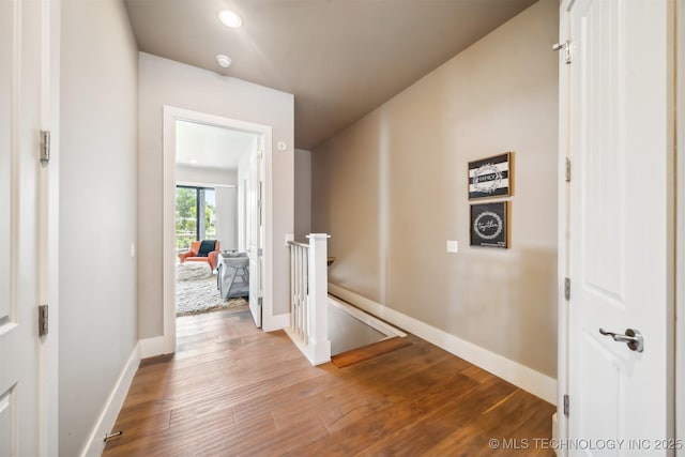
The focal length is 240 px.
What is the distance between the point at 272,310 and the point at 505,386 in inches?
89.4

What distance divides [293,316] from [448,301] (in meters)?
1.66

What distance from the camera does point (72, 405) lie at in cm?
104

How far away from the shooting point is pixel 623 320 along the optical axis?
0.81 metres

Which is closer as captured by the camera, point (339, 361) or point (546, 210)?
point (546, 210)

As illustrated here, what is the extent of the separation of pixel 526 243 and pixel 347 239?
256 centimetres

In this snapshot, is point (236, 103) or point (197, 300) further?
point (197, 300)

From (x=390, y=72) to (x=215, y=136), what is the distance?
137 inches

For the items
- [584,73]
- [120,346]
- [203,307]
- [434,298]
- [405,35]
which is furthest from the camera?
[203,307]

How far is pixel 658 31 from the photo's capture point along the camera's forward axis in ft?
2.28

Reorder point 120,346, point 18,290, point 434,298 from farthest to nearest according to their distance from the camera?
point 434,298
point 120,346
point 18,290

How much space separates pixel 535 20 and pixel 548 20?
0.09 m

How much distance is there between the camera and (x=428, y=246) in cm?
261

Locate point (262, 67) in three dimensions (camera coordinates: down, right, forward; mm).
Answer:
(-1617, -803, 2463)

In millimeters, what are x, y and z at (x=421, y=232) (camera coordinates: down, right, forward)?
(47, 867, 2693)

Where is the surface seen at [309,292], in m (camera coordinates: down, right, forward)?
(0.58, -0.29, 2.21)

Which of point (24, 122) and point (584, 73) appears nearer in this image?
point (24, 122)

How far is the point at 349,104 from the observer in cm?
326

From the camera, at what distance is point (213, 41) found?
6.93ft

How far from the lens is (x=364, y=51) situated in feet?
7.45

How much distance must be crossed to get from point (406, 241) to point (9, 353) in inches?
110

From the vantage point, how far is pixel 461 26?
6.46 feet

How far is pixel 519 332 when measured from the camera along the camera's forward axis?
1859 millimetres
